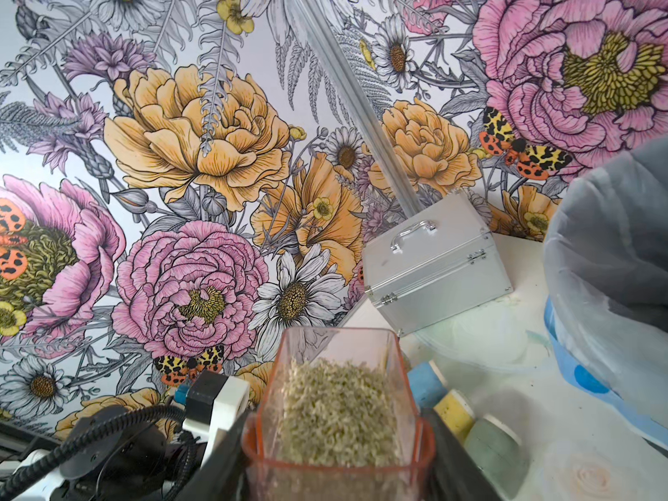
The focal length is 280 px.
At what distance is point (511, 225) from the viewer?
2.084 ft

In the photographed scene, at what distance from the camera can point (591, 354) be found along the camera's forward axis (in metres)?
0.242

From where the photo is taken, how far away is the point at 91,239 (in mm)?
556

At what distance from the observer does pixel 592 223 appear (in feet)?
0.939

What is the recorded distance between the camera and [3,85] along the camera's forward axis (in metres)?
0.470

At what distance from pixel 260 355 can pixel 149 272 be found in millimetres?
339

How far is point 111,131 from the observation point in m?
0.537

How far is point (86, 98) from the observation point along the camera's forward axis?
515mm

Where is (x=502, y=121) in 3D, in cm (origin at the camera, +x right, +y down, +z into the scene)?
(28.5, -20.1, 47.9)

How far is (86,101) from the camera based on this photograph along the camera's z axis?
1.691 ft

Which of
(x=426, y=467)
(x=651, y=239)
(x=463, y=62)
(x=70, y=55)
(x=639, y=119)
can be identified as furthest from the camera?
(x=70, y=55)

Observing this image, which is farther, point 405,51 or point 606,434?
point 405,51

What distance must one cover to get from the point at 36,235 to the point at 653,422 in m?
0.904

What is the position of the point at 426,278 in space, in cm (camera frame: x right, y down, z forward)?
(17.8, 5.2, 54.1)

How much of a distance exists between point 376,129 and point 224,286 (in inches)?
21.01

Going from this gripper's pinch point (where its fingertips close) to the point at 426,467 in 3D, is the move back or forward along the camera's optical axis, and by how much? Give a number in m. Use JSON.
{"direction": "back", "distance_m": 0.023}

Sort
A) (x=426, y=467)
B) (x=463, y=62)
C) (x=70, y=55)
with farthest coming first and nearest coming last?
(x=70, y=55) → (x=463, y=62) → (x=426, y=467)

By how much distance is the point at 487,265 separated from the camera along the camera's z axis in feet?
1.707

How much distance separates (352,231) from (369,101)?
0.311 meters

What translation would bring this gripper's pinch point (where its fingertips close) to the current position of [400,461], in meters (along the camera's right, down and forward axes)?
(0.017, 0.000, -0.017)

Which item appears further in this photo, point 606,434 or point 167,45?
point 167,45

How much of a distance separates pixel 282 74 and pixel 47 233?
0.549m

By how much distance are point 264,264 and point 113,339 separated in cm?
35.3

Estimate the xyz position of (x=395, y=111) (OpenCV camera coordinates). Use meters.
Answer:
(0.142, -0.299, 0.661)

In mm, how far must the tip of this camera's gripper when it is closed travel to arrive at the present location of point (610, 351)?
261

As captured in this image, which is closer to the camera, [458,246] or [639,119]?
[639,119]

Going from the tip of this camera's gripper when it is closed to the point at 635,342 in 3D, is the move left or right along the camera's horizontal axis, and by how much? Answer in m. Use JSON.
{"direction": "right", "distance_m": 0.200}
